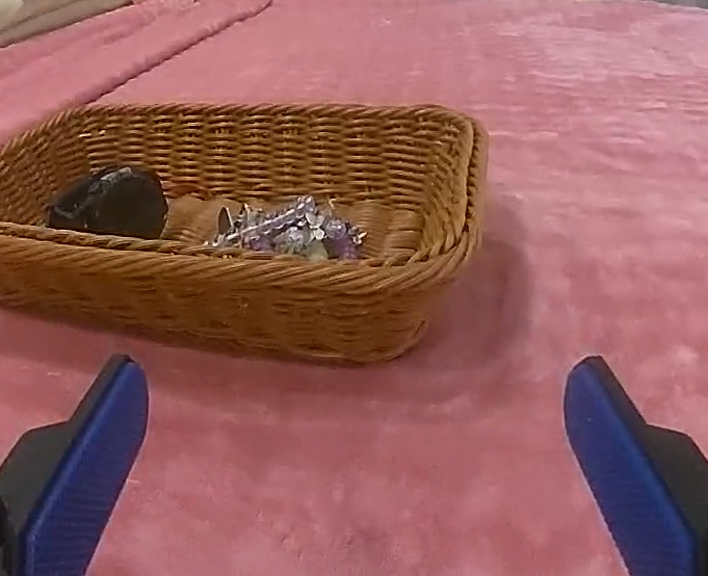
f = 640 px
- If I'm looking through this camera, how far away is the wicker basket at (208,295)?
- ~9.8 inches
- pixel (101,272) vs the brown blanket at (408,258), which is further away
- Brown blanket not found
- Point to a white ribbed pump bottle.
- White ribbed pump bottle not found
